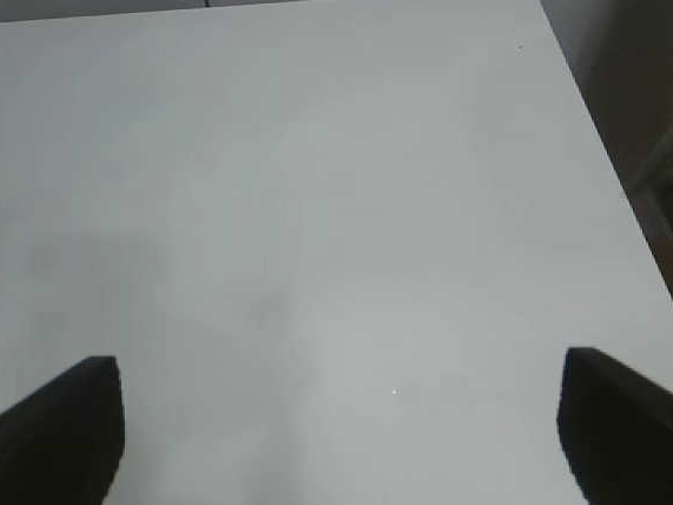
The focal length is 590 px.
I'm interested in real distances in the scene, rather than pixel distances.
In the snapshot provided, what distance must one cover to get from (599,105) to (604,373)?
91.7 centimetres

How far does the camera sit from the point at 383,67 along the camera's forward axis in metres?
0.571

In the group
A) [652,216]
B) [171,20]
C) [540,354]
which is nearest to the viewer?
[540,354]

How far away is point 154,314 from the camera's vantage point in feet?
1.415

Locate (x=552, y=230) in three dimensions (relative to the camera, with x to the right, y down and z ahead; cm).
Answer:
(16.9, -1.7, 46.6)

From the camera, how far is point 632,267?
449 mm

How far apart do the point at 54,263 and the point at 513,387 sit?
0.349 metres

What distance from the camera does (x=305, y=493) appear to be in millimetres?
365

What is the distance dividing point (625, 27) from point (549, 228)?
18.83 inches

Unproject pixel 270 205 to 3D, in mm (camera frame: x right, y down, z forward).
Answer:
(-54, -38, 482)

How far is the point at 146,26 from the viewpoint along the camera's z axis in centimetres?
60.7

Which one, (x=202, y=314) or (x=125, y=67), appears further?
(x=125, y=67)

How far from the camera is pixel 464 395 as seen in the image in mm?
396

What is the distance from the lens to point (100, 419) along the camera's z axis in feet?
0.359

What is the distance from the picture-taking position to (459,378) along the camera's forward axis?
403 mm

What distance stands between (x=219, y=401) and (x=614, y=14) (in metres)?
0.708

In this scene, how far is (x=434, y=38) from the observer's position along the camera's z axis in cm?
59.4

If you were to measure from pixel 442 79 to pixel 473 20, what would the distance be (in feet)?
0.322

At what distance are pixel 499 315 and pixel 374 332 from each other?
0.091 m

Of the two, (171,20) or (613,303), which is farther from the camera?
(171,20)

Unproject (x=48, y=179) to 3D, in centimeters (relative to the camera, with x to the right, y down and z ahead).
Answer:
(-24.4, -6.2, 49.9)

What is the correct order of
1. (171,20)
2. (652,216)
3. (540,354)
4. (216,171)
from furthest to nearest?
1. (652,216)
2. (171,20)
3. (216,171)
4. (540,354)

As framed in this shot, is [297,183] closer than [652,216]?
Yes
